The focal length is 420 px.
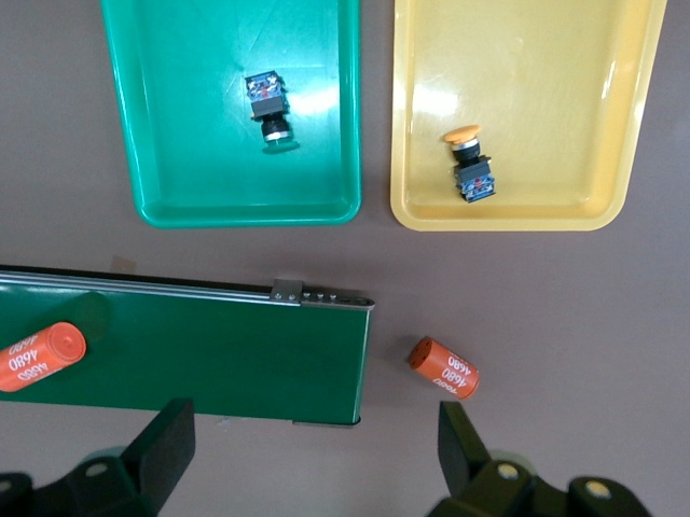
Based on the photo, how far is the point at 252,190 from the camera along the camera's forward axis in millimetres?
483

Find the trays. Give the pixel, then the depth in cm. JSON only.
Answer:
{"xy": [163, 205], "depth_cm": 48.3}

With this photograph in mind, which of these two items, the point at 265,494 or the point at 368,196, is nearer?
the point at 368,196

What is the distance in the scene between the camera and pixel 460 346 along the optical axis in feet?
1.798

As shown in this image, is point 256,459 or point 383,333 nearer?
point 383,333

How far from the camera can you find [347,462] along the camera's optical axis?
23.69 inches

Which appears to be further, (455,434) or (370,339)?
(370,339)

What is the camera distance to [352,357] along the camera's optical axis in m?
0.478

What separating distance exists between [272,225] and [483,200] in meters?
0.248

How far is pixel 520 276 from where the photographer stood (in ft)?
1.703

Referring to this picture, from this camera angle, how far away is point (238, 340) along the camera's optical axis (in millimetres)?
465

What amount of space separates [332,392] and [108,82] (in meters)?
0.425

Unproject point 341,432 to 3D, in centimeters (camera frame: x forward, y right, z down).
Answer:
(58.6, -0.9, 24.3)

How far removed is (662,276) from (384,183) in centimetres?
37.3

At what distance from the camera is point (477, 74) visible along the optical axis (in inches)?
17.64

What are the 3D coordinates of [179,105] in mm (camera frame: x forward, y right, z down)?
(455, -184, -171)

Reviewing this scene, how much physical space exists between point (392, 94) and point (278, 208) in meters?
0.177

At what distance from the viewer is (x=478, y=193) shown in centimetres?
46.1
